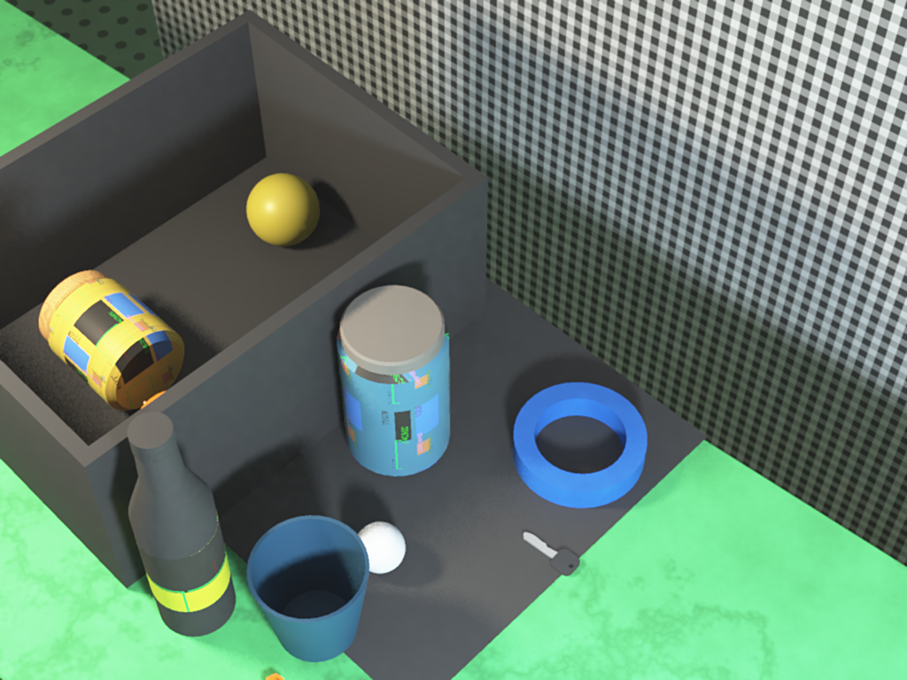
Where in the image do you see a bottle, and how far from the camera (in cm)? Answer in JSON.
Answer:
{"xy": [178, 533], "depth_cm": 104.6}

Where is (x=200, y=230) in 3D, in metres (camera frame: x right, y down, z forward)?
(-0.237, -0.103, 1.416)

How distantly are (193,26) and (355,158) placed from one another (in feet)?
2.616

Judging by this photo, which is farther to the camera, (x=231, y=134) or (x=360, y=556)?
(x=231, y=134)

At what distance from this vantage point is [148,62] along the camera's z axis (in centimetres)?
250.9

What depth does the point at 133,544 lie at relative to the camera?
115.1 centimetres

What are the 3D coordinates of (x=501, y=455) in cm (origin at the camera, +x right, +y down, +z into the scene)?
(4.0, 9.6, 125.9)

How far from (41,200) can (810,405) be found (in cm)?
86.3

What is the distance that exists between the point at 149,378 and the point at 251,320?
4.89 inches

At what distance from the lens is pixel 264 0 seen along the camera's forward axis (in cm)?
189.4

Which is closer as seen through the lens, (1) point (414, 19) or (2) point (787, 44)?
(2) point (787, 44)

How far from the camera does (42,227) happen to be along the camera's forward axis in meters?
1.307

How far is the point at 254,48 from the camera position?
136.6cm

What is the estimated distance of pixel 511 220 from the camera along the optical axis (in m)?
1.835

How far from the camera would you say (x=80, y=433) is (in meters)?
1.271

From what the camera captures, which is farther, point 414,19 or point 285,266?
point 414,19

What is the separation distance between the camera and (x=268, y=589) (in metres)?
1.132

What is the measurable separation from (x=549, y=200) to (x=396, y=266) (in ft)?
1.936
